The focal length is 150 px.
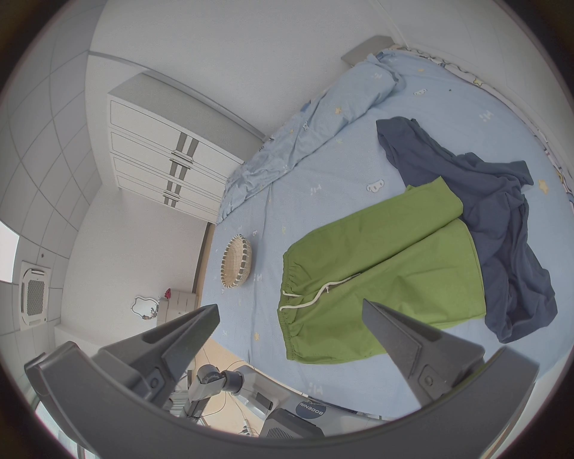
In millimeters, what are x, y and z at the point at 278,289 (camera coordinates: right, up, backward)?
(-27, -212, -532)

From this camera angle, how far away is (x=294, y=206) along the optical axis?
2.047 ft

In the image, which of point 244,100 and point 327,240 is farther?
point 244,100

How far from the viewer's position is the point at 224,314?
77.6 centimetres

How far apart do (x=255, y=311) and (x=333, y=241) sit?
0.427 metres

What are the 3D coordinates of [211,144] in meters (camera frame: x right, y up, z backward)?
(-0.670, 0.765, -1.200)

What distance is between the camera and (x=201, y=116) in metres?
1.162

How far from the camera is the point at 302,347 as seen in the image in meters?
0.352

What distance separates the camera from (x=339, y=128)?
21.90 inches

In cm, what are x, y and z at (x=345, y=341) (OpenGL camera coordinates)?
(13.7, -25.7, -29.7)

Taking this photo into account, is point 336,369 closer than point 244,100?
Yes

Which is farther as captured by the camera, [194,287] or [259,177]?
[194,287]

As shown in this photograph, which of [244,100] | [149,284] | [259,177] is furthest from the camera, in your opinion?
[149,284]

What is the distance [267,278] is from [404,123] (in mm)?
696

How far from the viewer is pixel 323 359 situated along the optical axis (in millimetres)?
308

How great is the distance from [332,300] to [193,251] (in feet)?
11.388

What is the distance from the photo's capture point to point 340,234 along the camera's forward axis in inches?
16.46

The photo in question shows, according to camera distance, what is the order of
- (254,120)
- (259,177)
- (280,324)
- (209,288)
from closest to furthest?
(280,324) → (259,177) → (209,288) → (254,120)

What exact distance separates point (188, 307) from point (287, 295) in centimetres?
314.5

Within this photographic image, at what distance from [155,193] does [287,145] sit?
213.4 centimetres

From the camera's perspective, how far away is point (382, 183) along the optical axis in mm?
369

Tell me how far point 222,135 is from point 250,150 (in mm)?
322

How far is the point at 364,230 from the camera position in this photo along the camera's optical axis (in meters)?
0.367
